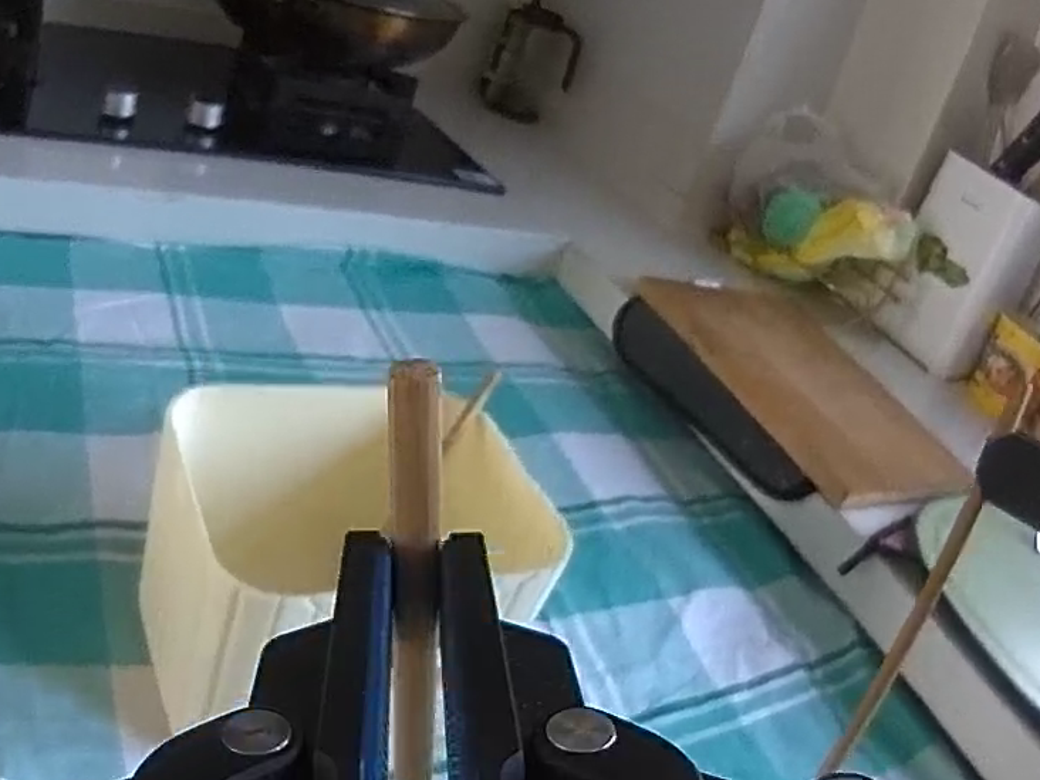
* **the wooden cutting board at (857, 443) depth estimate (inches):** 25.6
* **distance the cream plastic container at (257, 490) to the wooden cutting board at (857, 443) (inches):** 19.5
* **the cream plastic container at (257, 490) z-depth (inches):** 16.7
